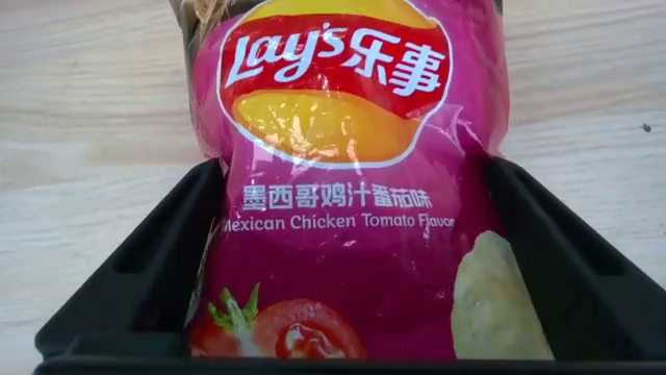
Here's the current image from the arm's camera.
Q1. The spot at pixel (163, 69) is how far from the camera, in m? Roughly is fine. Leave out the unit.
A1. 0.21

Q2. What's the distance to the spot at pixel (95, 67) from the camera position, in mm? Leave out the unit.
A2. 217

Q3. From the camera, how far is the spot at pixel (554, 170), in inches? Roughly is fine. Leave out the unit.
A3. 6

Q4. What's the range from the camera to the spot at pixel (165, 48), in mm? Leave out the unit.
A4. 212

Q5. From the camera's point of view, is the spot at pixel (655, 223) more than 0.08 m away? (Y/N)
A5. Y

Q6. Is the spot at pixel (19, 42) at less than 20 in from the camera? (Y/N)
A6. Y

